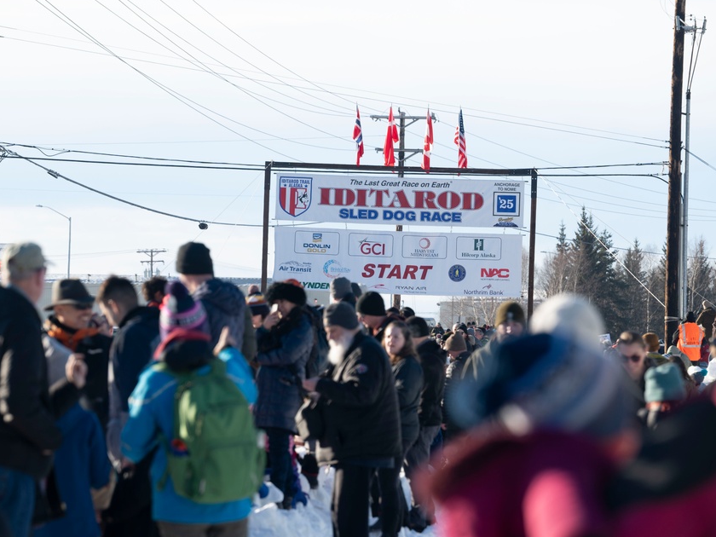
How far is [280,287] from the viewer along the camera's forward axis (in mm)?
17853

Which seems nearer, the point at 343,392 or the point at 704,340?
the point at 343,392

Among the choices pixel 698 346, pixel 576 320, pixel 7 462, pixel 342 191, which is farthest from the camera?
pixel 342 191

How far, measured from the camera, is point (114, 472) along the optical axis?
473 inches

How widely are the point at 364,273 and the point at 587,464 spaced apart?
141 feet

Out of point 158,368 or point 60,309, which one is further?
point 60,309

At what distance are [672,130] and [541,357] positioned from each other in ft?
135

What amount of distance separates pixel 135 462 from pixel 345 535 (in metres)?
3.91

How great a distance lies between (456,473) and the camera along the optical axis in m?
4.12

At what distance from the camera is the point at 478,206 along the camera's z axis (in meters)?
46.7

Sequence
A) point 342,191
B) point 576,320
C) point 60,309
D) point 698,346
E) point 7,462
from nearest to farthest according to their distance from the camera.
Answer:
point 576,320 < point 7,462 < point 60,309 < point 698,346 < point 342,191

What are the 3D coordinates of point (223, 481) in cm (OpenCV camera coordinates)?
(-66, 105, 947)

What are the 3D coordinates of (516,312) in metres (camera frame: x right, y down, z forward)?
(1.43, 0.40, 17.50)

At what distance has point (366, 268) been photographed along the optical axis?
46.6m

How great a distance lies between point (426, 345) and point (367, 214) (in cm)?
2658

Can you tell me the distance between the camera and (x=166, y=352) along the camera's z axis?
962cm

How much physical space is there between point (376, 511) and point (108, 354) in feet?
24.7

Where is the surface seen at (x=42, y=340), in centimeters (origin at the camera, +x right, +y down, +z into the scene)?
(-162, 37, 988)

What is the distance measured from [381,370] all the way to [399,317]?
29.7ft

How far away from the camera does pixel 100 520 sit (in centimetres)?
1113

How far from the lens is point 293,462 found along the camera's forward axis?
65.3 ft

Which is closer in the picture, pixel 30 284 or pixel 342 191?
pixel 30 284

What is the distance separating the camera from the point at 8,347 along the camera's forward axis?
31.3 ft
